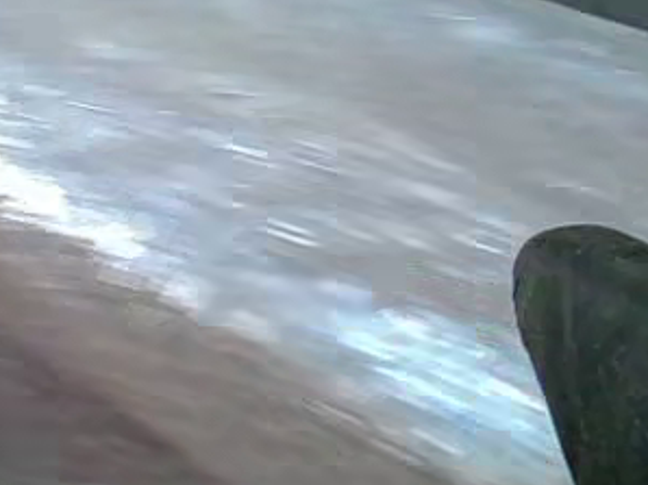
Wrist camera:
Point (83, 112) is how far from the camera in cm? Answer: 24 cm.
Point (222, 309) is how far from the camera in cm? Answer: 20 cm.
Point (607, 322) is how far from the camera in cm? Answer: 9 cm.
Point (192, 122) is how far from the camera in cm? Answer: 24 cm.
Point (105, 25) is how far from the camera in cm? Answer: 28 cm.
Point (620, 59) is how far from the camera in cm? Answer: 27 cm.
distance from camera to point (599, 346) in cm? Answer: 9 cm.
